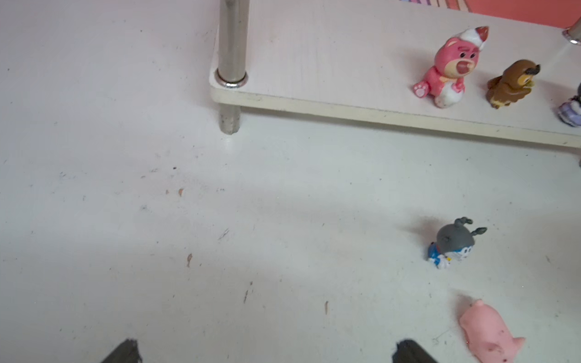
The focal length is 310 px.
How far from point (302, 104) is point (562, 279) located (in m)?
0.307

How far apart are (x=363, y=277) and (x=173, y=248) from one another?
0.170 m

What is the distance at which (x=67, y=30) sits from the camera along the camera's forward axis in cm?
36.2

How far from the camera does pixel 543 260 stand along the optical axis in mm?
336

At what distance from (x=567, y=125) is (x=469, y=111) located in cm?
11.3

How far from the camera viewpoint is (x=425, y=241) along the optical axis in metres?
0.317

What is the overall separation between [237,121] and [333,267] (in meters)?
0.169

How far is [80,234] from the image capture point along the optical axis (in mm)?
246

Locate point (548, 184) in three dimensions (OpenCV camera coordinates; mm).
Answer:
(308, 4, 396)

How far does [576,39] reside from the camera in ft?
1.484

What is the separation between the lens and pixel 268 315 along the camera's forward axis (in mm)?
248

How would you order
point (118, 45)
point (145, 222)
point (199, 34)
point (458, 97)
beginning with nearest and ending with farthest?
point (145, 222)
point (458, 97)
point (118, 45)
point (199, 34)

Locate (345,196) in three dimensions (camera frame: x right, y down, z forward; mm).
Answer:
(56, 14, 324)

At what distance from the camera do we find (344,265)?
11.22 inches

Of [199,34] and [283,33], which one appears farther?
[199,34]

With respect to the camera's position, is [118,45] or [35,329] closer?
[35,329]

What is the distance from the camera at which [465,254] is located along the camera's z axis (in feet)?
0.915

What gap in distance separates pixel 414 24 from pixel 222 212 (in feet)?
1.054

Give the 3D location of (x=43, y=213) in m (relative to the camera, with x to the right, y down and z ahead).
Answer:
(-0.213, 0.026, 0.247)

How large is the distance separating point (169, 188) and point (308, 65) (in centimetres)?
17.9

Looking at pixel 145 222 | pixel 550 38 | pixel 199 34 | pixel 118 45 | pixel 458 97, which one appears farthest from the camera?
pixel 550 38

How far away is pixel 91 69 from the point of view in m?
0.338

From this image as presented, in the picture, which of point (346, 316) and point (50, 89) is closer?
point (346, 316)
